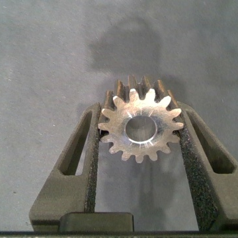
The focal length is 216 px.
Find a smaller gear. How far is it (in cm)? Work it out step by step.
Location: (140, 125)
Endpoints: (101, 112), (181, 128)
Size in pixels = sqrt((181 - 101)**2 + (128 - 112)**2) = 82 px
Physical size ~ 3.9 cm
Distance from the camera = focal length * physical size / size in pixels = 216 * 3.9 / 82 = 10.3 cm
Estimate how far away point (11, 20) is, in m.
0.179
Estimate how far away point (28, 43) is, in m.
0.185
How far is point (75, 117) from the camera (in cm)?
20.7
